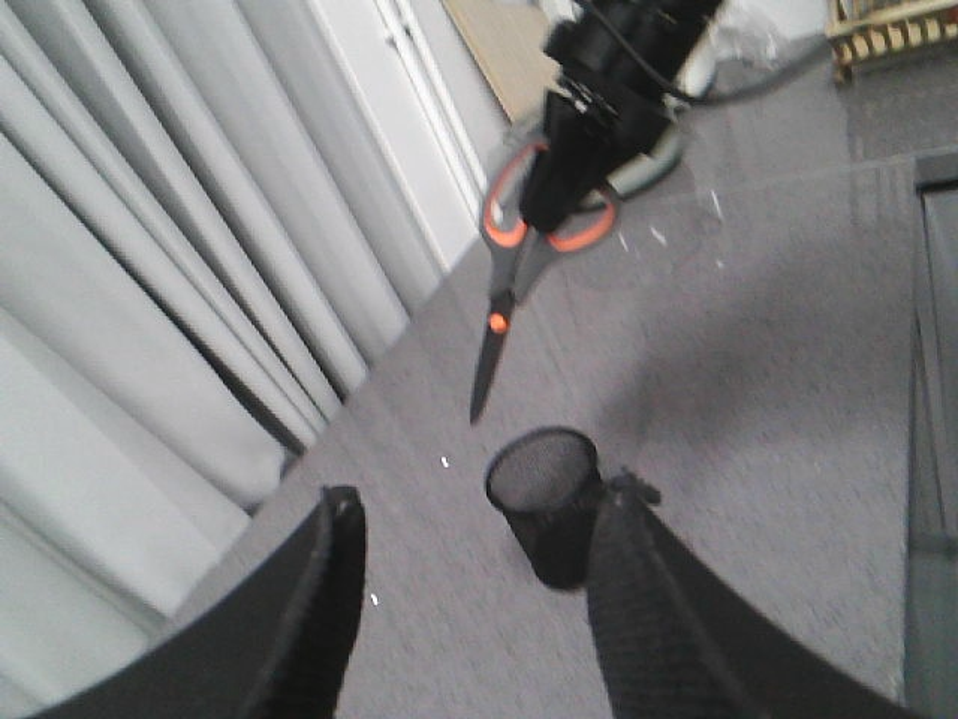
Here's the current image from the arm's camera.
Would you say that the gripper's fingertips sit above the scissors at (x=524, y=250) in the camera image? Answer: No.
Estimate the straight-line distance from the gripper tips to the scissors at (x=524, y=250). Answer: Around 339 millimeters to the scissors at (x=524, y=250).
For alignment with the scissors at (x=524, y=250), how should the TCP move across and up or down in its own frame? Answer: Shift 32 millimeters to the right and 39 millimeters down.
